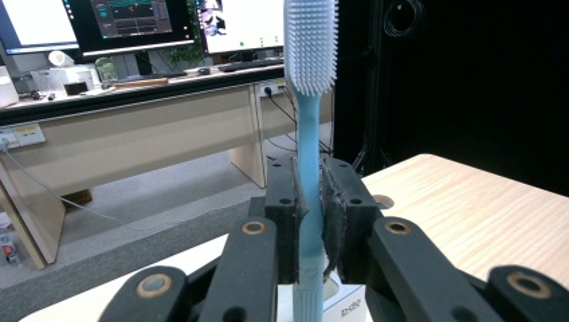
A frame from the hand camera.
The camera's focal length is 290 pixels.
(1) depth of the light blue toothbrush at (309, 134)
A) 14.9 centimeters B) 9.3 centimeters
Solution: B)
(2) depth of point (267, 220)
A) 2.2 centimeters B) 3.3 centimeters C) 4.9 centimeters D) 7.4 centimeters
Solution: D)
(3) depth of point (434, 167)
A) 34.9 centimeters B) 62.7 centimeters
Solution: B)
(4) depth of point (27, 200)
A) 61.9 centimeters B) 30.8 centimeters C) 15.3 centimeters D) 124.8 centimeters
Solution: D)
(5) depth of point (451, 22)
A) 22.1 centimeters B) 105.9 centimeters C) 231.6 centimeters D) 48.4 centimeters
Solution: B)
